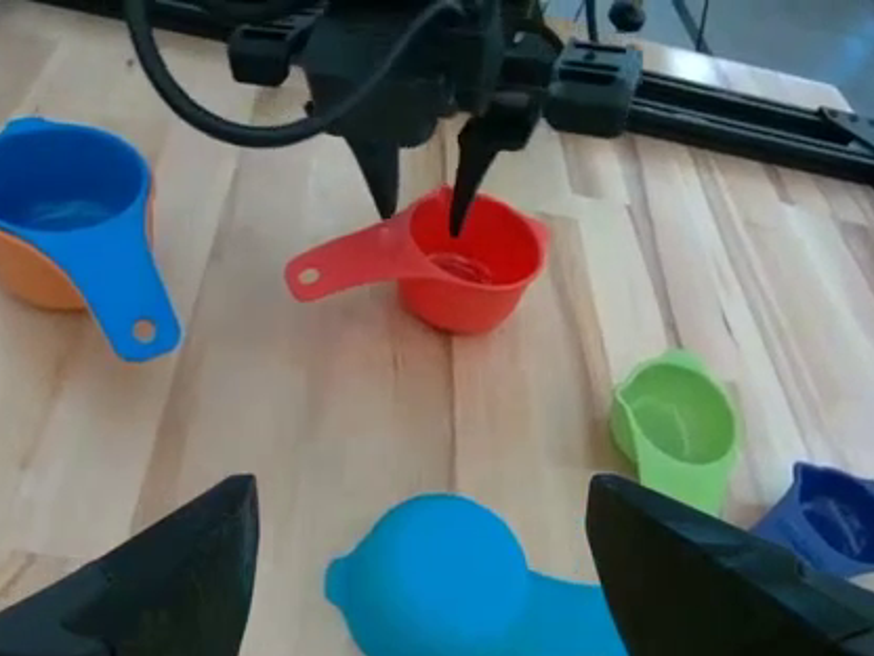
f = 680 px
Question: Once the picture is rotated 180 degrees, which would have the smaller top-origin y pixel value, the green cup at 675,419 or the dark blue cup at 828,522?
Answer: The dark blue cup

Question: Measuring in pixels up from the bottom edge of the photo, is the handle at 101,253 at a greater height than the dark blue cup at 828,522?
Answer: Yes

Question: As the camera sees it, on which side, left or right, is the green cup at 675,419 free to be touched without a sideways swipe also catching the handle?
Answer: Right

Question: If the green cup at 675,419 is handed over to where the dark blue cup at 828,522 sits, which way does it travel in the image, right or left?
Answer: Right

Question: In the camera view, does sliding the dark blue cup at 828,522 toward the handle mean moving it right or left?
Answer: Left

